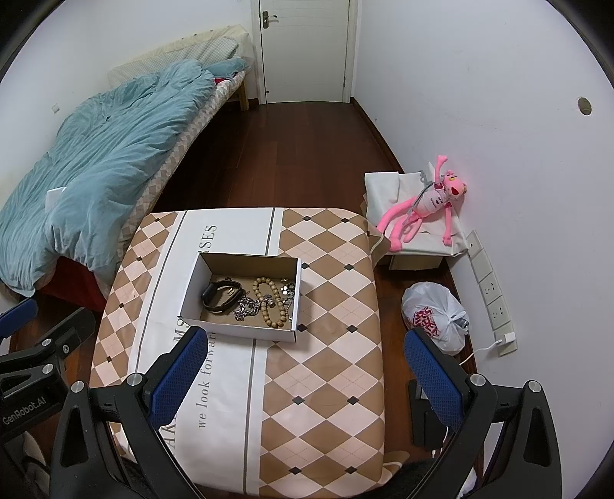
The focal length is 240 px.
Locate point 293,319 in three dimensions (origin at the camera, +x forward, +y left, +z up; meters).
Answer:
(0.317, 0.016, -0.079)

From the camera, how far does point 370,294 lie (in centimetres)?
41.3

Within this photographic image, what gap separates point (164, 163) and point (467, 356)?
1.307m

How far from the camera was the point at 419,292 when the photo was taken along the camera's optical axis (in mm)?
789

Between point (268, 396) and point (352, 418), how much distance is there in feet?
0.439

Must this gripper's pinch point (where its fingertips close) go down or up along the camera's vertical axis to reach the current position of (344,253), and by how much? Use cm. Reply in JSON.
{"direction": "up", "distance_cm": 5.2}

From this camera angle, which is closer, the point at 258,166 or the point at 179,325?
the point at 179,325

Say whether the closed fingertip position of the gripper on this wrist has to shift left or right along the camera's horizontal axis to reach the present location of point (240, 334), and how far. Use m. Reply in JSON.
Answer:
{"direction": "left", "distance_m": 0.101}

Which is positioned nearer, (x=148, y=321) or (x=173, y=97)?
(x=148, y=321)

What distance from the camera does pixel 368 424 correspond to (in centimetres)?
29.0

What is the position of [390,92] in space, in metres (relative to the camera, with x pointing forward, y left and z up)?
(1.164, -0.545, 1.084)

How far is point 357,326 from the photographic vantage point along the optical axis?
381mm

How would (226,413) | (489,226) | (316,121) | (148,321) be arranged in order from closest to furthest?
(226,413), (148,321), (489,226), (316,121)

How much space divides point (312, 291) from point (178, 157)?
75.9cm

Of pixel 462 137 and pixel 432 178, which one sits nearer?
pixel 462 137

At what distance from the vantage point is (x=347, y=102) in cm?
204.8

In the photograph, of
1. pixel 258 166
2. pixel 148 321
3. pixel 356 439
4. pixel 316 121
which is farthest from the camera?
pixel 316 121

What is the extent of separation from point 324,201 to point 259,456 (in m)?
1.122

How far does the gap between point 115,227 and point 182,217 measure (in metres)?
0.193

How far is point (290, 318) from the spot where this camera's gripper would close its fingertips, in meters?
0.264

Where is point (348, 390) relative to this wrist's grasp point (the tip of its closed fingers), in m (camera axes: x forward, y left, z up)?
(0.194, -0.065, -0.163)

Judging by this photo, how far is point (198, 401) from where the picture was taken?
1.001 feet

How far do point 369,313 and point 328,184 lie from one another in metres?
1.020

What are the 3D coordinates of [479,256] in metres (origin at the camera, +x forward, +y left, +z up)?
(0.658, -0.603, 0.015)

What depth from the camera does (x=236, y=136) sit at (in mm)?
1616

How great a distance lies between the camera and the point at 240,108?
1.962m

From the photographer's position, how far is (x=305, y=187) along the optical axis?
49.27 inches
